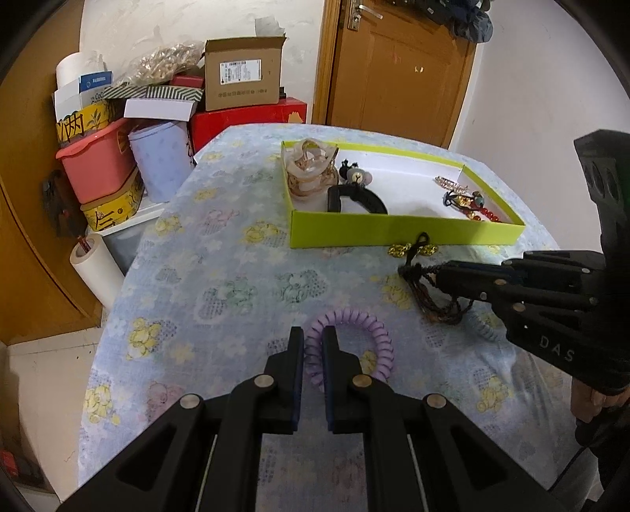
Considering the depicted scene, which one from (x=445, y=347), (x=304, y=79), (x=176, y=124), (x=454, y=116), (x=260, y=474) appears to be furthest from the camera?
(x=454, y=116)

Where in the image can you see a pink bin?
(98,161)

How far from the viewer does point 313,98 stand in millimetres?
812

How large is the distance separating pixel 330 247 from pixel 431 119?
1319 millimetres

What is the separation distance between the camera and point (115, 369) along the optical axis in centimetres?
10.2

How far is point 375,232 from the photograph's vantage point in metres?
0.177

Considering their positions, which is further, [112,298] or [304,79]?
[304,79]

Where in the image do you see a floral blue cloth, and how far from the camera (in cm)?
(220, 275), 15.7 cm

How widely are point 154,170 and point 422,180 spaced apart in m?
0.698

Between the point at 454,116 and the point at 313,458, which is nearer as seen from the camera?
the point at 313,458

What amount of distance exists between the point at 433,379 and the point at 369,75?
3.612 ft

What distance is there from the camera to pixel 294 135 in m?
0.363

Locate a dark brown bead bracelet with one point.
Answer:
(429, 303)

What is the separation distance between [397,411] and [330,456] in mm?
57

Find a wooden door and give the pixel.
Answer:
(397, 67)

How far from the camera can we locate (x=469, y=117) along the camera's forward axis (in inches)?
40.16

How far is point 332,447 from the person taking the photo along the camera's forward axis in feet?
0.309

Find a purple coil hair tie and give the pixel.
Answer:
(366, 334)

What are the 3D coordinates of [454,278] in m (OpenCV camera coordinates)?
(0.093, 0.005, 0.137)

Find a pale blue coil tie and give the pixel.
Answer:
(486, 329)

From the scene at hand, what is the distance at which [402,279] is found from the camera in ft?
0.558

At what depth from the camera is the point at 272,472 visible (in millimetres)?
83

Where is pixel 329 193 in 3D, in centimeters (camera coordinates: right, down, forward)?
(1.6, -6.6, 20.1)
